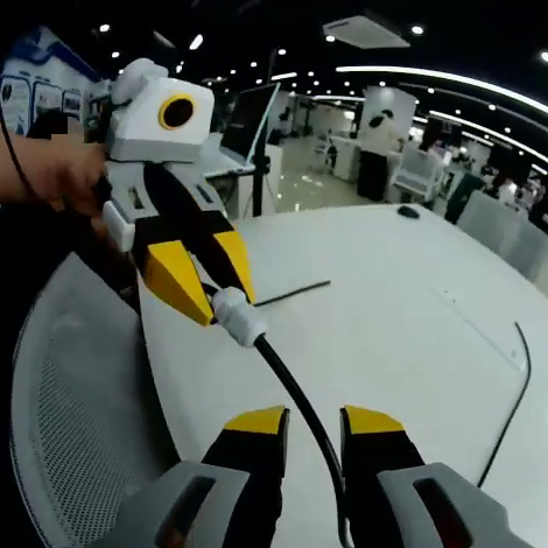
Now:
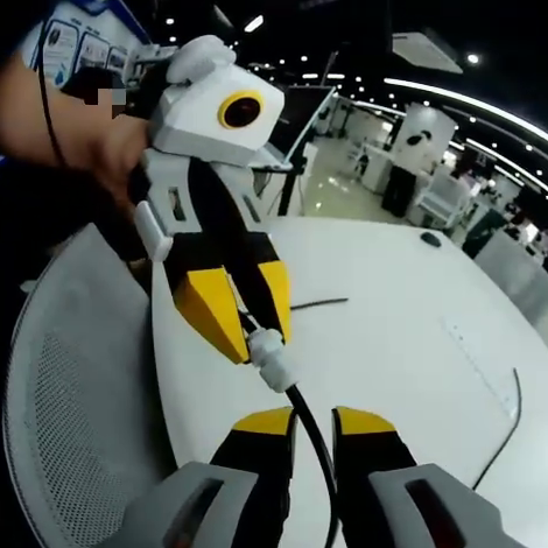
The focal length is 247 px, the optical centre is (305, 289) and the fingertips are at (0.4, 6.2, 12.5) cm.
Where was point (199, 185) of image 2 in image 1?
[154, 182]
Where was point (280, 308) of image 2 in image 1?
[239, 269]
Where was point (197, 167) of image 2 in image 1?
[151, 168]
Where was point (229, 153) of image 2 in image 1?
[175, 151]
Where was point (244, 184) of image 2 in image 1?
[195, 176]
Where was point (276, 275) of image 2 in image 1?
[232, 242]
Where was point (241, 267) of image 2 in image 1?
[199, 240]
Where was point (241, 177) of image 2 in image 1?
[192, 170]
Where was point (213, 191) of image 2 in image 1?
[167, 184]
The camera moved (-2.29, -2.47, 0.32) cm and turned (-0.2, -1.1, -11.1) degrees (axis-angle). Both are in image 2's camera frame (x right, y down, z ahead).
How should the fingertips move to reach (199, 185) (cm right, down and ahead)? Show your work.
In image 1: (154, 182)
Lens distortion: too large to triangulate
Depth ≈ 13.9 cm
Right of the camera ≈ -6.8 cm
Down from the camera ≈ -6.7 cm
Offset = (right, down, depth) − fingertips = (-6.8, -6.7, 13.9) − (0.4, 6.2, 12.5) = (-7.2, -12.9, 1.4) cm
If I closed now, would that point be between the fingertips? no
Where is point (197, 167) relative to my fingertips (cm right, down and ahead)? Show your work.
In image 1: (151, 168)
Lens distortion: too large to triangulate
Depth ≈ 13.5 cm
Right of the camera ≈ -7.0 cm
Down from the camera ≈ -7.9 cm
Offset = (right, down, depth) − fingertips = (-7.0, -7.9, 13.5) − (0.4, 6.2, 12.5) = (-7.4, -14.1, 1.0) cm
If I closed now, would that point be between the fingertips? no
